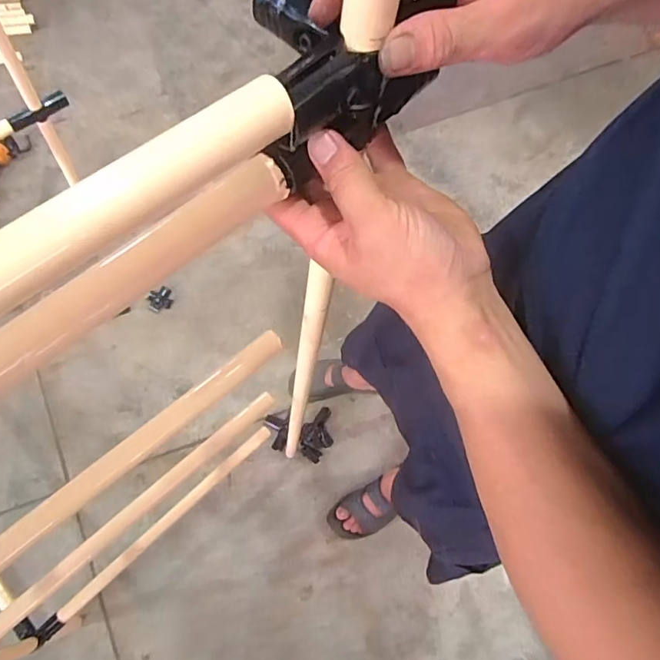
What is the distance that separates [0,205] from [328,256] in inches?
67.36

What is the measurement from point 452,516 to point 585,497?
25.8cm

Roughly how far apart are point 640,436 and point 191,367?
128.2 cm

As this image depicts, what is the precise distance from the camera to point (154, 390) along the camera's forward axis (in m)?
1.36

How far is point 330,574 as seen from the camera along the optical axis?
47.53 inches

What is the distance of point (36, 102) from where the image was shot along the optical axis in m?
1.05

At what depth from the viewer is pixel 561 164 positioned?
184.1 centimetres

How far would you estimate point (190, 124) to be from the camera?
0.751 feet

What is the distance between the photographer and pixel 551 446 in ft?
0.90

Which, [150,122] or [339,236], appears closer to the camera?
[339,236]

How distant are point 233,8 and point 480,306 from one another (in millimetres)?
2203

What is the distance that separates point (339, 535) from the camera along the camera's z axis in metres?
1.24

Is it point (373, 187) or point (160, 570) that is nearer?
point (373, 187)

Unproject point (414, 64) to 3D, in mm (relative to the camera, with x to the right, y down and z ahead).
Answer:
(43, -136, 270)

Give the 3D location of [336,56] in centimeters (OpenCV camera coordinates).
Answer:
(0.2, -14.1, 26.7)

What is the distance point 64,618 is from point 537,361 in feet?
3.60

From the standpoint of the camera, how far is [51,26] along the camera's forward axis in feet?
6.12

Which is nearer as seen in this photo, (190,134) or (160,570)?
(190,134)

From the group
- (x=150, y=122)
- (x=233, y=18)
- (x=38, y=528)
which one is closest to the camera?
(x=38, y=528)

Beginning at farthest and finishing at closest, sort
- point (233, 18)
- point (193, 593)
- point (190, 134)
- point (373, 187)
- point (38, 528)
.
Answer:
point (233, 18), point (193, 593), point (38, 528), point (373, 187), point (190, 134)

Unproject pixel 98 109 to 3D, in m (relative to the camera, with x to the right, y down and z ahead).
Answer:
(-0.811, -0.766, 1.732)

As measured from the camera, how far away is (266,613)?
1155 millimetres

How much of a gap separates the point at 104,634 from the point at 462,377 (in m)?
1.32
